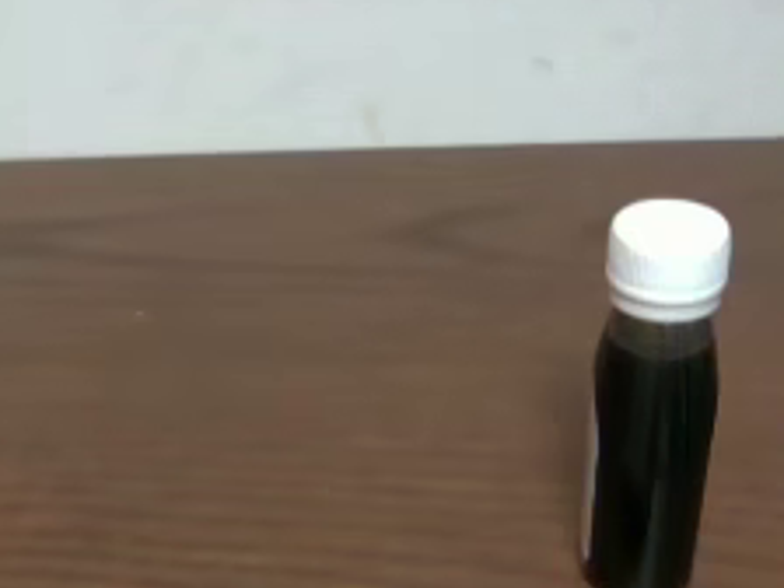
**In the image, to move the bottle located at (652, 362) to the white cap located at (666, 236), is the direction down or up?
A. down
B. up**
B

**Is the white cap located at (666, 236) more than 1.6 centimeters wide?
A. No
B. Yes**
B

